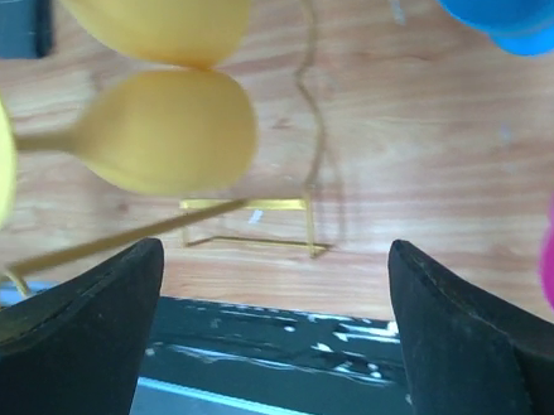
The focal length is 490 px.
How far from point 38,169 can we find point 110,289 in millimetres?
696

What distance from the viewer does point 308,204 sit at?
510 mm

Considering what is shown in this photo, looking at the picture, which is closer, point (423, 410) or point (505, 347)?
point (505, 347)

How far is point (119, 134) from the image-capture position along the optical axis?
255 mm

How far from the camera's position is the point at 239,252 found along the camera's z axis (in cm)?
56.7

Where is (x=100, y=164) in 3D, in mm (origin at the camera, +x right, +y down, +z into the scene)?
(-91, -22, 256)

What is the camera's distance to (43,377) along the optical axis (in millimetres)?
82

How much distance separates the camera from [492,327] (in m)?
0.08

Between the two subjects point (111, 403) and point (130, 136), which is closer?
point (111, 403)

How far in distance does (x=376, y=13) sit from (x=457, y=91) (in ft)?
0.34

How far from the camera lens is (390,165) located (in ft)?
1.50

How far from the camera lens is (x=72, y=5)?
0.815 ft

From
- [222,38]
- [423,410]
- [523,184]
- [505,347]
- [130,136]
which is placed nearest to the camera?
[505,347]

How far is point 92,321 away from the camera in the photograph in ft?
0.33

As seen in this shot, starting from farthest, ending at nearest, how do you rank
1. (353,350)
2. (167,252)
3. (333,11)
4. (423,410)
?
(167,252) → (353,350) → (333,11) → (423,410)

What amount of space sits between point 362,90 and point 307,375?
311 millimetres

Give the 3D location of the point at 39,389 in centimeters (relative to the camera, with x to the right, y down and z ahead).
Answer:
(-3.8, 2.9, 8.0)

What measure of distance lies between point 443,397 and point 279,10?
1.505 feet

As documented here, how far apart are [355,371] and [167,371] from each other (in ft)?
0.88

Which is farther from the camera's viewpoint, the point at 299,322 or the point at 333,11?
the point at 299,322

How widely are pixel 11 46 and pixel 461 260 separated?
24.69 inches

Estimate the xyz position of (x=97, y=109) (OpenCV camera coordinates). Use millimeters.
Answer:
(-95, -52, 260)

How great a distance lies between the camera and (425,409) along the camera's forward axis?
10.8cm
